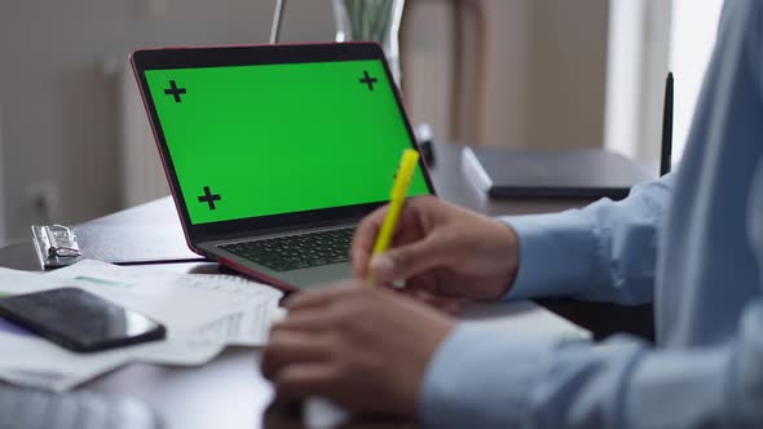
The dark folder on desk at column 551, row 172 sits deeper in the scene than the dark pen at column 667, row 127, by 31 cm.
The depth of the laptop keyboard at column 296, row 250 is 156 cm.
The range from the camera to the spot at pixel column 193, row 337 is 131 cm.
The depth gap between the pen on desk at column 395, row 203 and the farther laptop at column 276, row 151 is 33 cm.
